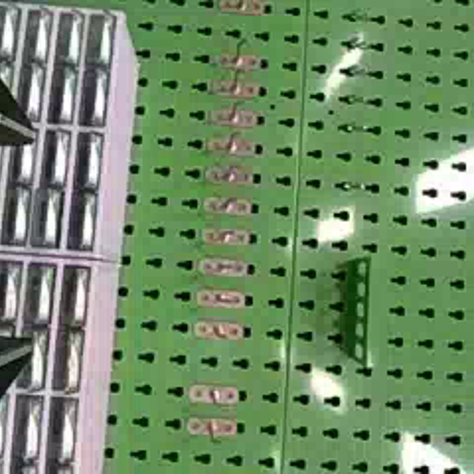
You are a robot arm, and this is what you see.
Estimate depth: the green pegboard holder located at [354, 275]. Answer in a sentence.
The depth is 26.4 in.
